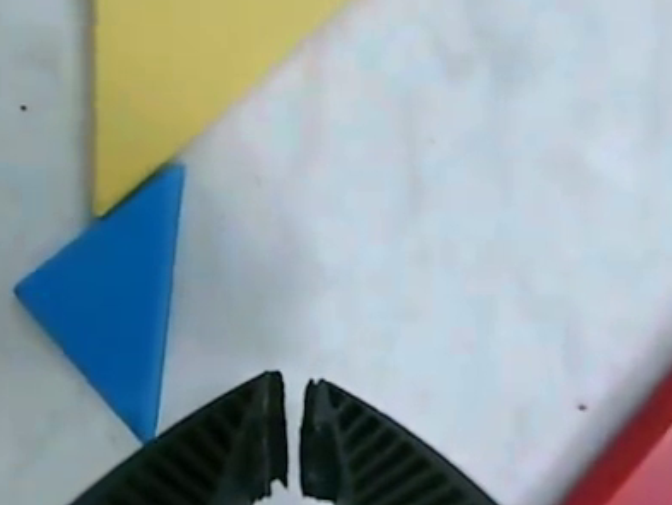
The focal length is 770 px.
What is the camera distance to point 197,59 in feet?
0.362

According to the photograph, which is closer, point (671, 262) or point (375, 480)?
point (375, 480)

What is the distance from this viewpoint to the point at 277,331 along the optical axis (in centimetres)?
12.8

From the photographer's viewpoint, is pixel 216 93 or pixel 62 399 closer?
pixel 216 93

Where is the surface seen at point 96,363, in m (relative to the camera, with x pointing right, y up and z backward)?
(-0.038, -0.018, -0.122)

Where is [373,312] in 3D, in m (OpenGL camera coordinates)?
(0.006, -0.010, -0.126)

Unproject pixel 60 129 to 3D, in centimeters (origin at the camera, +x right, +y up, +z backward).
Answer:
(-4.2, 1.9, -12.0)

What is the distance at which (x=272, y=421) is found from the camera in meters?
0.114

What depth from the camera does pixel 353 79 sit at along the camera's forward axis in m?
0.117

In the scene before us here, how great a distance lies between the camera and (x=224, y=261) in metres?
0.125

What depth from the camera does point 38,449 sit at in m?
0.134

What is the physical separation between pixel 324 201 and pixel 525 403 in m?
0.049

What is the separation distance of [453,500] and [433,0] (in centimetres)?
7.0

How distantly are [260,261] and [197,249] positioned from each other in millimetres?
10

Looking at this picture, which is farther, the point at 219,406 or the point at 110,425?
the point at 110,425

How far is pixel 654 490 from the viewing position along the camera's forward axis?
0.126m

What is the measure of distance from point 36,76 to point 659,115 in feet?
0.308

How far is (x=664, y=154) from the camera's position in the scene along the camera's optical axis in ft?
0.392

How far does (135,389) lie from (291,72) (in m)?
0.055

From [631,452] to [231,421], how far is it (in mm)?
67

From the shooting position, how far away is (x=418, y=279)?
125mm
